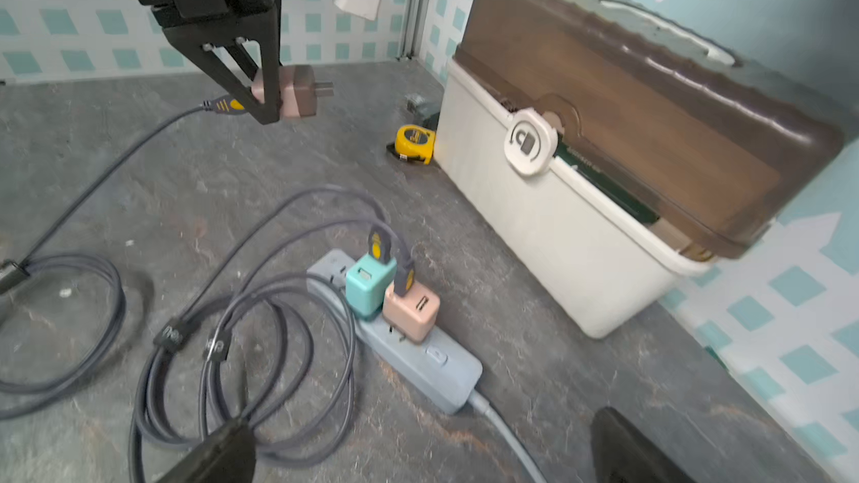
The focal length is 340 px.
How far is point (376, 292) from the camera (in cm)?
27.2
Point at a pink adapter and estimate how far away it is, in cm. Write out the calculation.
Location: (411, 310)
Endpoints: (386, 289), (434, 325)
Size in pixels = √((434 − 386)² + (325 − 289)²) = 60 px
True size ≈ 4.5 cm
Depth = focal length × true size / size in pixels = 340 × 4.5 / 60 = 25.5 cm
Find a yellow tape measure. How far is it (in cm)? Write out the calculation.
Location: (415, 144)
Endpoints: (395, 139), (434, 148)
Size in pixels = √((434 − 395)² + (148 − 139)²) = 40 px
True size ≈ 5.5 cm
Depth = focal length × true size / size in pixels = 340 × 5.5 / 40 = 46.8 cm
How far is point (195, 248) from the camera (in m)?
0.341
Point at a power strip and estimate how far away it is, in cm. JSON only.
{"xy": [425, 366], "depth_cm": 28.1}
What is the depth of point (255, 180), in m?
0.414
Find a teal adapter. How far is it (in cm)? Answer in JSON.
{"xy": [369, 283], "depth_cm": 26.4}
